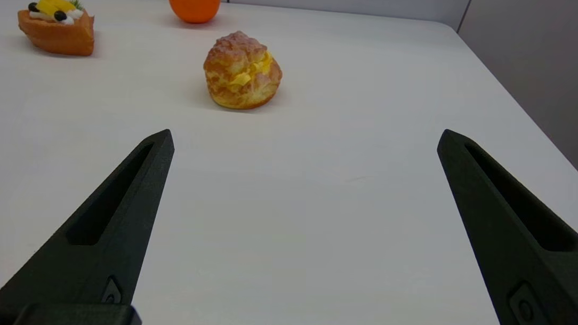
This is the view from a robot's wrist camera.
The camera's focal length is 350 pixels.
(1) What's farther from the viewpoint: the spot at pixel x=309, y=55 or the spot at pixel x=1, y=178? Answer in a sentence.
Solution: The spot at pixel x=309, y=55 is further away.
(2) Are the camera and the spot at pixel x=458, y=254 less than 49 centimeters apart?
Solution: yes
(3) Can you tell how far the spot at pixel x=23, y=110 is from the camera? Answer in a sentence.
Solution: I'd say 32.0 centimeters.
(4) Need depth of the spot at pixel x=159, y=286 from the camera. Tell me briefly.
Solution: Around 21.3 centimeters.
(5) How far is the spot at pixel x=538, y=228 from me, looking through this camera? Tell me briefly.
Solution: Roughly 9.0 centimeters from the viewpoint.
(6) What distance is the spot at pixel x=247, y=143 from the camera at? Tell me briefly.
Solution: 31.8 centimeters or so.
